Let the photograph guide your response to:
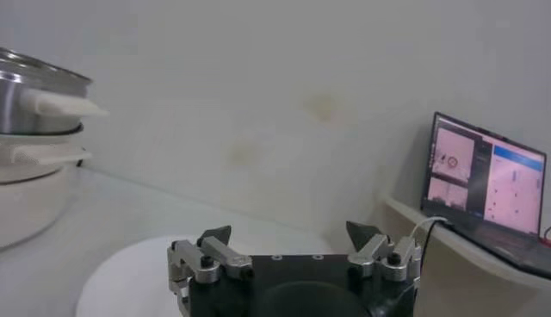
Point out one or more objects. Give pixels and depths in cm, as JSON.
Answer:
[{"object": "laptop", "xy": [486, 186], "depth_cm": 72.0}]

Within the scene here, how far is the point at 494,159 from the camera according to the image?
0.737 meters

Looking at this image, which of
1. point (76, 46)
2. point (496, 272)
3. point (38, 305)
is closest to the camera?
point (38, 305)

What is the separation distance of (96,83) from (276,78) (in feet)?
1.388

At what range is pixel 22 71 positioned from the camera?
0.965 ft

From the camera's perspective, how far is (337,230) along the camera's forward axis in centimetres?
77.2

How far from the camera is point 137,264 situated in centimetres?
37.3

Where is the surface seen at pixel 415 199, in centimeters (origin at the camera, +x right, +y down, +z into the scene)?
(38.3, 9.9, 78.5)

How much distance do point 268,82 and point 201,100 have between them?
166mm

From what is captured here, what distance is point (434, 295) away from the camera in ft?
1.824

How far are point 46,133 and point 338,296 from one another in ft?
1.239

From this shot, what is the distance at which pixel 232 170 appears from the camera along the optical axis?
714 millimetres

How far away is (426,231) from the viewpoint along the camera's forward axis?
0.566 metres

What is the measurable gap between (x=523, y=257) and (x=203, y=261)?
558 mm

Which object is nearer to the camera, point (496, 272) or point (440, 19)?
point (496, 272)

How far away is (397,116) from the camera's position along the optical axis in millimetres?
743

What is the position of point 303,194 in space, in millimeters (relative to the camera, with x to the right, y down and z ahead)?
(67, 80, 746)

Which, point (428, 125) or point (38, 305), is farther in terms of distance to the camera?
point (428, 125)
